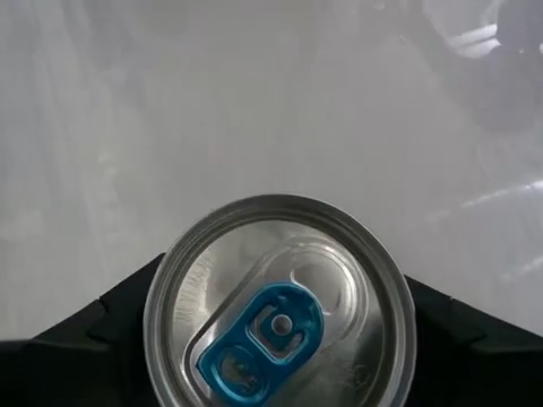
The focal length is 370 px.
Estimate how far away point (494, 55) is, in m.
0.264
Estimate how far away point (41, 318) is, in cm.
21.0
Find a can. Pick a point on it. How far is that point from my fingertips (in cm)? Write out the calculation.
Where the fingertips would meet: pixel (263, 271), depth ~ 11.0 cm
Can: pixel (279, 311), depth ~ 7.9 cm
Forward = object depth - fingertip depth = 7.9 - 11.0 = -3.1 cm
Right of the fingertips ~ 0.1 cm
Down from the fingertips ~ 0.4 cm
Straight-line distance = sqrt(forward**2 + right**2 + down**2) = sqrt((-3.1)**2 + 0.1**2 + 0.4**2) = 3.1 cm
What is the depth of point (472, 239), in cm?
22.9
